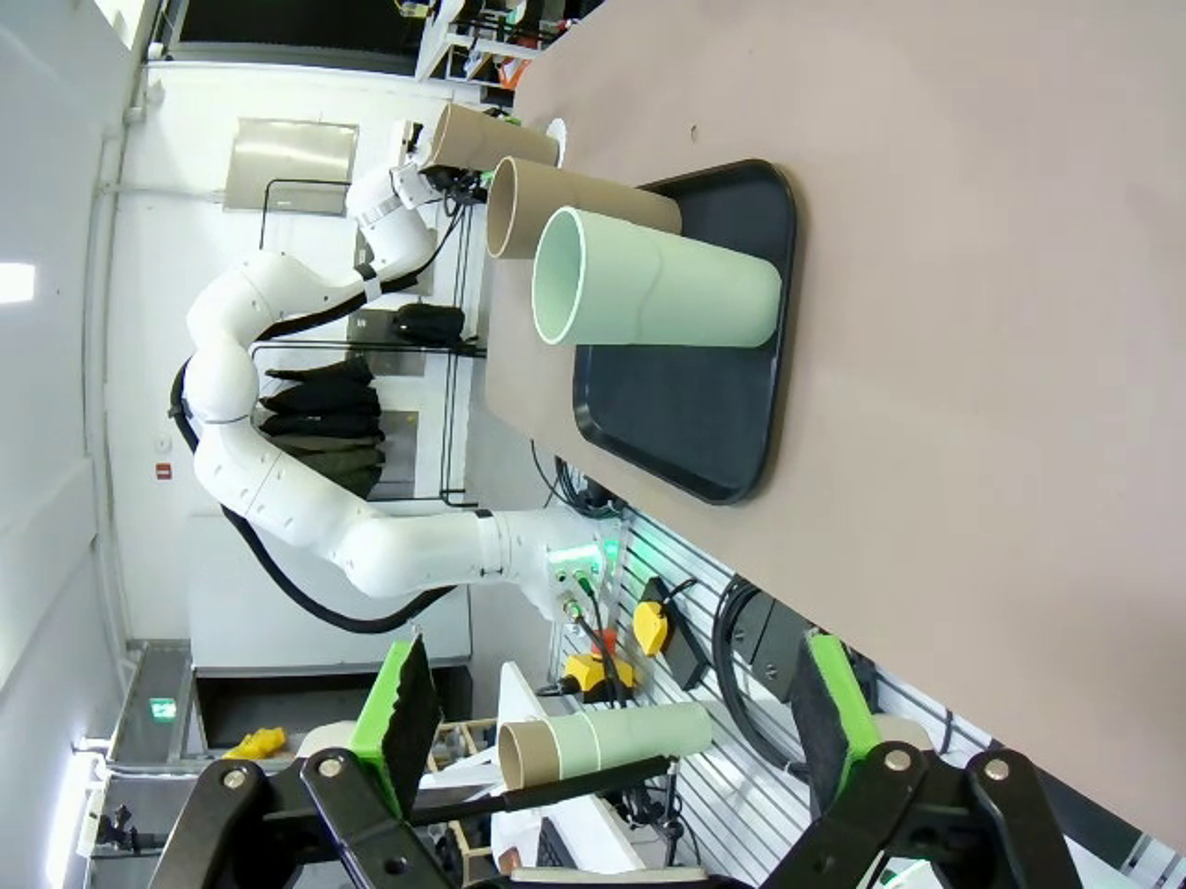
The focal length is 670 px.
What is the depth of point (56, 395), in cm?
286.3
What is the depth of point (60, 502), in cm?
288.0
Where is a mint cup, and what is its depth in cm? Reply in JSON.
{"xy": [616, 282], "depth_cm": 38.2}
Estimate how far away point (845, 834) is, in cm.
7.9
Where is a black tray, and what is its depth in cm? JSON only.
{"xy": [686, 412], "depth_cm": 56.6}
